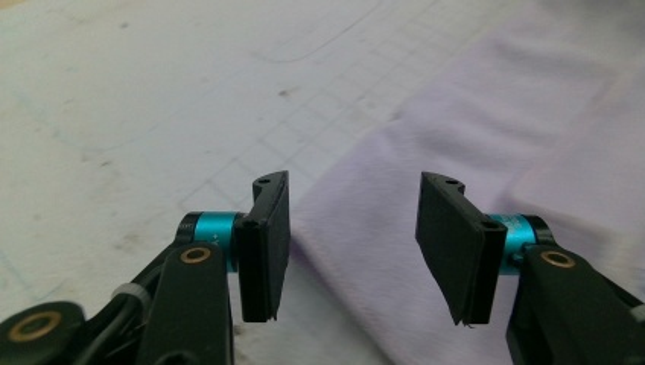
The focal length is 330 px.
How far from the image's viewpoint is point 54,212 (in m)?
0.169

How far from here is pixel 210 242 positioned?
0.073 metres

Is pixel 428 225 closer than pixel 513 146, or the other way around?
pixel 428 225

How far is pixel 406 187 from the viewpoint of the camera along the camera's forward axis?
0.598 ft

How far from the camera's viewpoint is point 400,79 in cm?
23.2

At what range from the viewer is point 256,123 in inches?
8.08

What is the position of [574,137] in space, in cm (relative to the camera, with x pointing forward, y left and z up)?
(20.7, -15.9, 2.8)

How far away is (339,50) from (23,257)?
225mm

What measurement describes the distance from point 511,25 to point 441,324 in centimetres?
26.1

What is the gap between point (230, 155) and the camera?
0.192m

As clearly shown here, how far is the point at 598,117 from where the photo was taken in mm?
217

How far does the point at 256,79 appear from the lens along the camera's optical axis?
8.99 inches

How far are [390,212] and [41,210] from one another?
0.592 feet

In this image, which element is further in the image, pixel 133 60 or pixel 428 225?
pixel 133 60

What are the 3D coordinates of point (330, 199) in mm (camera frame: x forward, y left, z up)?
(177, -4, -9)

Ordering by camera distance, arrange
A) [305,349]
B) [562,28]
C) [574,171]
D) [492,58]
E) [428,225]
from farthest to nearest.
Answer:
[562,28] → [492,58] → [574,171] → [305,349] → [428,225]

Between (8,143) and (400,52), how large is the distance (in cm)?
26.2
